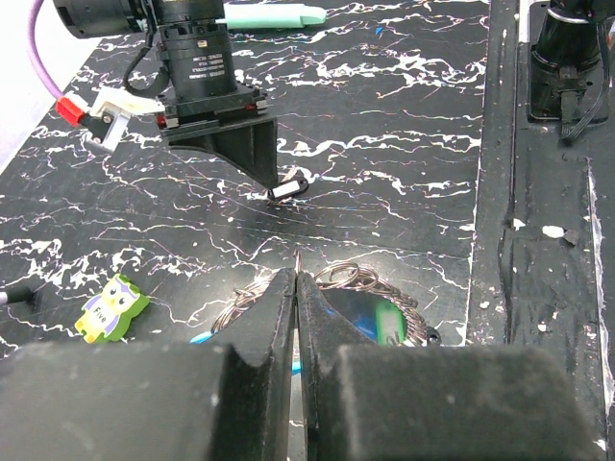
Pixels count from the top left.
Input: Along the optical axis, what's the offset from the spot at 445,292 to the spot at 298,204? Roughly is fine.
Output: The spot at 298,204 sits 9 cm further back.
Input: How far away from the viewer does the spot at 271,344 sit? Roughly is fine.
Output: 8 cm from the camera.
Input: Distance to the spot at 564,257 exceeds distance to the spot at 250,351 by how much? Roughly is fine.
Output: Roughly 25 cm farther from the camera.
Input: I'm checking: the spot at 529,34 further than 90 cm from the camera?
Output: No.
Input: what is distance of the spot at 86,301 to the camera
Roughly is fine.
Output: That's 43 cm.
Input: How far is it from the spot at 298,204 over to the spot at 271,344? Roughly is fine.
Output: The distance is about 35 cm.
